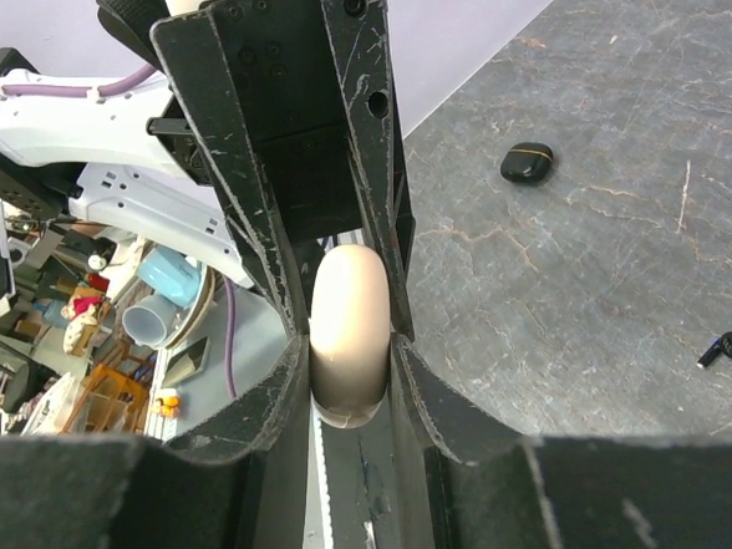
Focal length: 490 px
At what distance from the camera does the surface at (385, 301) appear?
~138 mm.

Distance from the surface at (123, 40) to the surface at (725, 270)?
~414 mm.

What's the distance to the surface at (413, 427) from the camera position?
~81 mm.

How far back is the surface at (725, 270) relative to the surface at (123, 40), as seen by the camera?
~88 mm.

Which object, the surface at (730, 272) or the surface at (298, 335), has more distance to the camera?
The surface at (730, 272).

